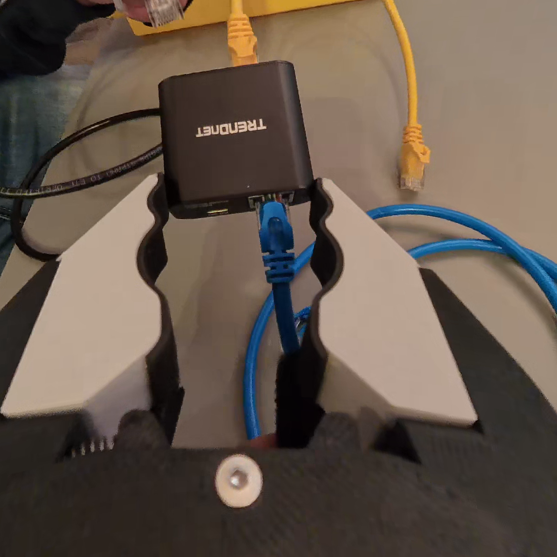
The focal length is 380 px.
Quick one: depth of the point at 522,16? Reply in plain English.
The camera is 31.0 cm from the point at 522,16.
Which lies at a shorter distance from the camera: the point at 142,256 or the point at 274,480? Reply in plain English.
The point at 274,480 is the nearer one.
How far back from the lens is the point at 177,339? Reply in plain English.
About 21.0 cm.
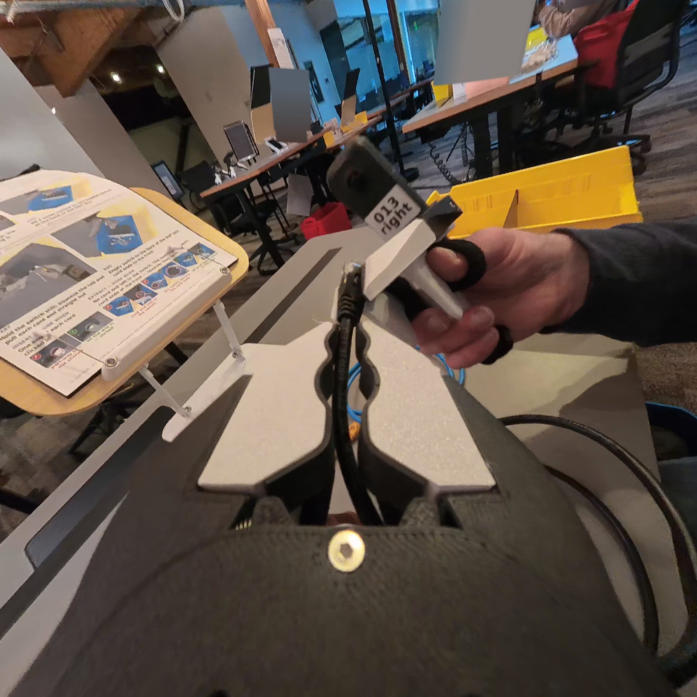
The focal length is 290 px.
Quick one: depth of the point at 458,418? Reply in plain English.
The camera is 7.8 cm from the point at 458,418.
Which lies at a shorter distance from the camera: the point at 583,652 or the point at 191,448? Reply in plain English.
The point at 583,652 is the nearer one.
How far back from the lens is the point at 492,231? Reply in plain English.
About 19.2 cm.
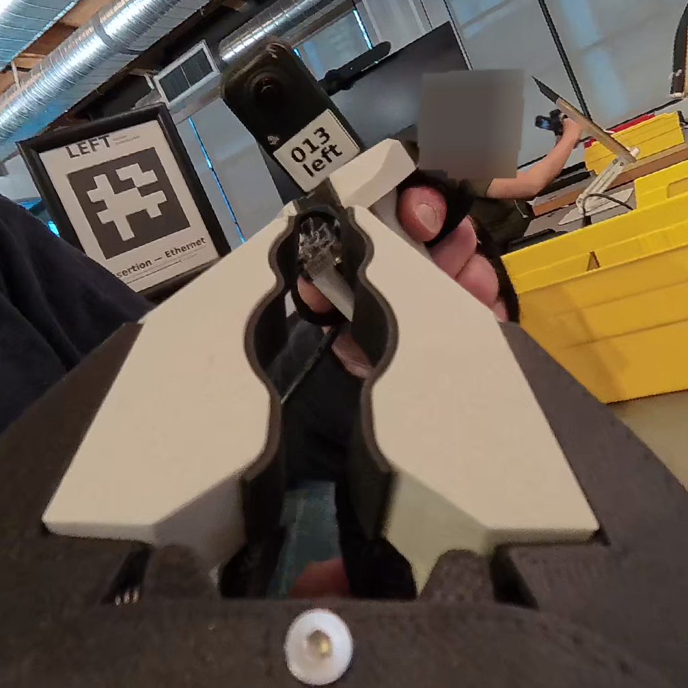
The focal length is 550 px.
Quick one: depth of the point at 686,438? Reply in plain English.
The camera is 35.8 cm from the point at 686,438.
Which lies at a shorter distance from the camera: the point at 527,369 or the point at 38,18? Reply in plain English.
The point at 527,369 is the nearer one.
How far back from the lens is the point at 216,580? Reply in plain English.
About 9.5 cm.
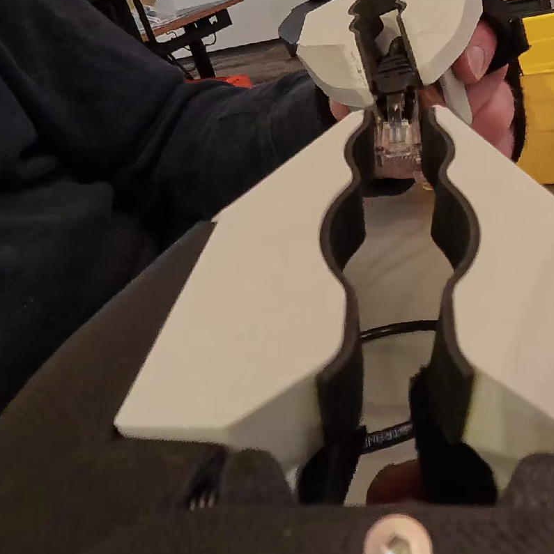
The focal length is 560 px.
Quick one: depth of the point at 518,364? Reply in plain English.
The camera is 7.0 cm from the point at 518,364.
Which lies at a shorter distance from the camera: the point at 64,497 or the point at 89,146? Reply in plain English.
The point at 64,497 is the nearer one.
How far back from the lens is the point at 526,349? Reply in plain English.
About 7.1 cm.
